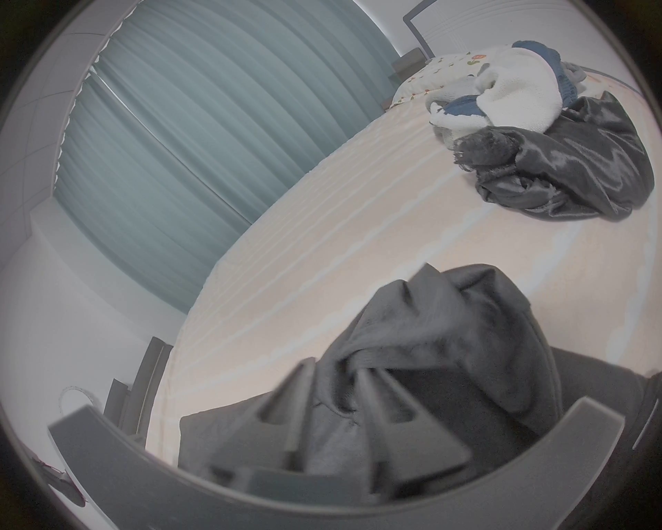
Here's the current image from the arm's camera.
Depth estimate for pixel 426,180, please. It's roughly 20.9 centimetres from the lens.
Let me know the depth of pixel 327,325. It's 17.5 centimetres away.
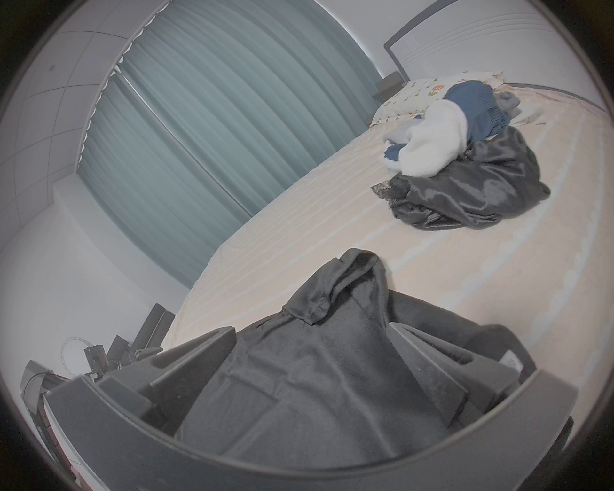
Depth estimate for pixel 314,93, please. It's roughly 102.0 centimetres from the lens.
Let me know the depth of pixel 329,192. It's 52.6 centimetres away.
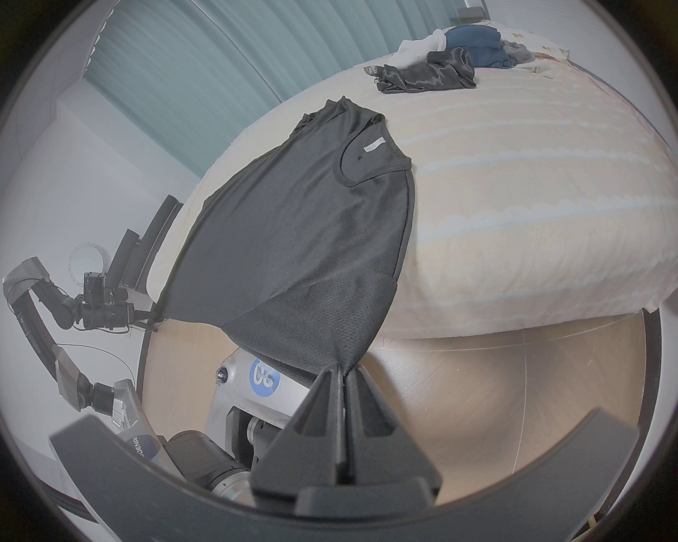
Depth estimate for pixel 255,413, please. It's roughly 32.4 centimetres from the lens.
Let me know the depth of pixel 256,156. It's 47.7 centimetres away.
